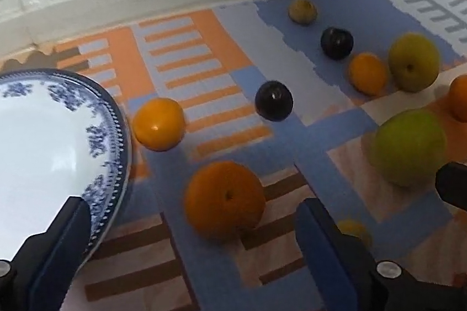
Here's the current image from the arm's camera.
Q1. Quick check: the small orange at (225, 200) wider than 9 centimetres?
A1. No.

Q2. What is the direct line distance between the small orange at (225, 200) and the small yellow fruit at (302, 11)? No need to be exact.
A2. 23 centimetres.

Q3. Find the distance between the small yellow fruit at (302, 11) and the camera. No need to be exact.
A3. 32 centimetres.

